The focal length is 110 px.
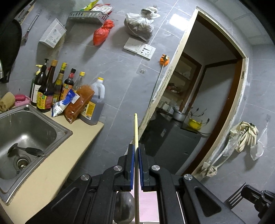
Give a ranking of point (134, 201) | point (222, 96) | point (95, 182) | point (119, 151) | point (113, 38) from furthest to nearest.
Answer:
point (222, 96) > point (119, 151) > point (113, 38) > point (134, 201) > point (95, 182)

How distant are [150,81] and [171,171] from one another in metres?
1.215

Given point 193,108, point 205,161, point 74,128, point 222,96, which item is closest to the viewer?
point 74,128

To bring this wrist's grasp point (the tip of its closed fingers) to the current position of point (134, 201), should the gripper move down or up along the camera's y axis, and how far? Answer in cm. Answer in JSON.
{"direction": "down", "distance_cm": 5.4}

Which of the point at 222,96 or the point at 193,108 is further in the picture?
the point at 193,108

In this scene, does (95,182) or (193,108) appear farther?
(193,108)

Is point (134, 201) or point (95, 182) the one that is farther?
point (134, 201)

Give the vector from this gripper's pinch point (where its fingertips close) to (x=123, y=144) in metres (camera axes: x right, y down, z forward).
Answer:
(-0.080, 0.128, 0.556)

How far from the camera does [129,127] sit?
653mm

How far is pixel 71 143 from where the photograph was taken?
1.118ft

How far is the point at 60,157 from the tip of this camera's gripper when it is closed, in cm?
28.2

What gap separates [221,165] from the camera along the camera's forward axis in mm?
677

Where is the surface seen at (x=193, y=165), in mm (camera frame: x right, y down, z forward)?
(594, 457, 897)

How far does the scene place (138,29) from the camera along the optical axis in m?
0.405

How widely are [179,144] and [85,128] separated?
1.014 m

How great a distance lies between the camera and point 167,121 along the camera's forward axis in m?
1.168

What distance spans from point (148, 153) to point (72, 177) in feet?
3.119

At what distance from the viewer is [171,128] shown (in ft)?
3.421

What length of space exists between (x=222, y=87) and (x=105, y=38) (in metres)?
1.456

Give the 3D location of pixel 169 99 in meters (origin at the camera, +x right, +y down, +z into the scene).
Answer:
(0.642, -0.399, 1.945)

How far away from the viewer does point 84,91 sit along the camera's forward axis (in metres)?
0.483

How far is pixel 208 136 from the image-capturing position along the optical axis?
1.043 m

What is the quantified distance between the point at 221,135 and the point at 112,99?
3.111 ft

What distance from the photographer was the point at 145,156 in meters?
0.095

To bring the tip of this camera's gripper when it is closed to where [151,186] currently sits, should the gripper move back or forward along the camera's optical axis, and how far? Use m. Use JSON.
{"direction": "back", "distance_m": 0.065}

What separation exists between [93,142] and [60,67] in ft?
1.885

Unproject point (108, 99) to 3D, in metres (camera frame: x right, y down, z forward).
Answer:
(-0.157, -0.120, 0.597)
